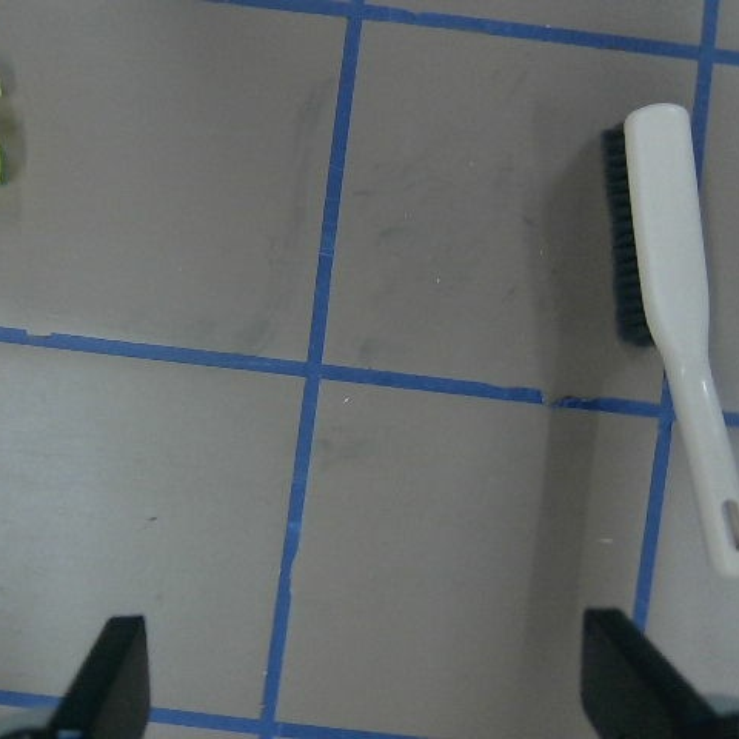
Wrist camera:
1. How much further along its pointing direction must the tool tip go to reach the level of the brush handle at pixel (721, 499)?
25.3 centimetres.
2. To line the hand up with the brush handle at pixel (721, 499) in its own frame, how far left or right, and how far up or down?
Go 22.6 centimetres to the right and 4.3 centimetres down.
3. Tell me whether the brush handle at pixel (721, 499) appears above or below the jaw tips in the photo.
In the photo, the brush handle at pixel (721, 499) is above the jaw tips.
